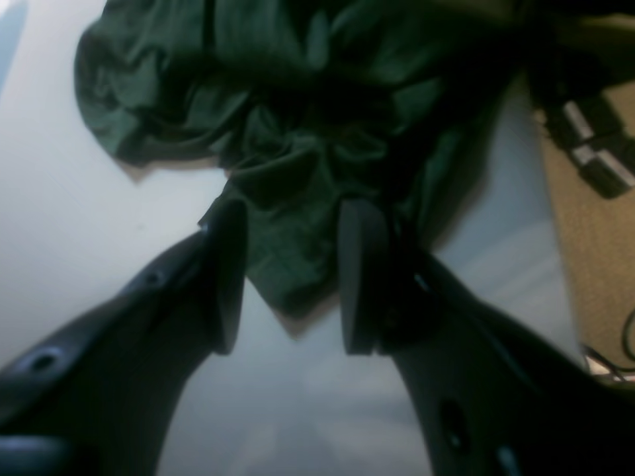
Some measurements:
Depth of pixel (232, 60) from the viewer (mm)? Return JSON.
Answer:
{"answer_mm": 246}
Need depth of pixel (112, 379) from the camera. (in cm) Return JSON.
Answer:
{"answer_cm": 6}
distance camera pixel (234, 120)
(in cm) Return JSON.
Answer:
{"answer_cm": 26}
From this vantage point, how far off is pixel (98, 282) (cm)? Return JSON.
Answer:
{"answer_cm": 28}
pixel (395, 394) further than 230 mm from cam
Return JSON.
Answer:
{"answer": false}
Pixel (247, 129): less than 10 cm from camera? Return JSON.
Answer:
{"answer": false}
